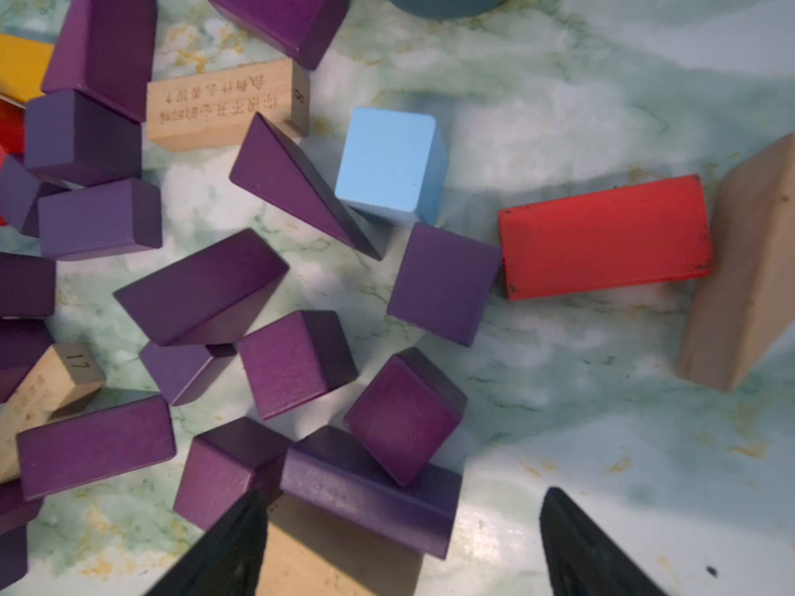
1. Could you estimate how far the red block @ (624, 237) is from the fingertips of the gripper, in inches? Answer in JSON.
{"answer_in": 4}
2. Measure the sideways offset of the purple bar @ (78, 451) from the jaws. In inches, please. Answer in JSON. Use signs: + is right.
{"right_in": -6}
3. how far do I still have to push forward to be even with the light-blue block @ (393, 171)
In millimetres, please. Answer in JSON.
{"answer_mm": 63}
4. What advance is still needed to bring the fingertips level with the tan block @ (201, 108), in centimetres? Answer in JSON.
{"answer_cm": 11}
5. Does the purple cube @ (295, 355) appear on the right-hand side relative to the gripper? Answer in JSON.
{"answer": false}
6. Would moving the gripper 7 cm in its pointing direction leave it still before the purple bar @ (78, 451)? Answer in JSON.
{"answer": false}
